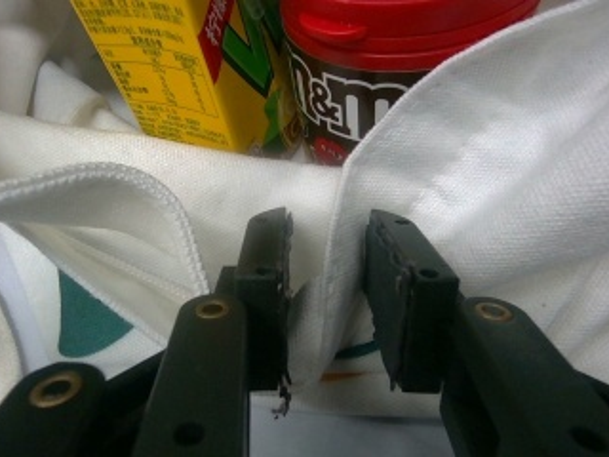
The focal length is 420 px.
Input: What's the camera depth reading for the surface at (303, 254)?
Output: 10.7 cm.
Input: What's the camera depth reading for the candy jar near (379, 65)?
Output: 9.7 cm.
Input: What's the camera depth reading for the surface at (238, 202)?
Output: 11.6 cm.
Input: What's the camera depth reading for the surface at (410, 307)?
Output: 7.3 cm.
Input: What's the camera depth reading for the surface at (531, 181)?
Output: 8.5 cm.
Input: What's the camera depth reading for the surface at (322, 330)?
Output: 9.4 cm.
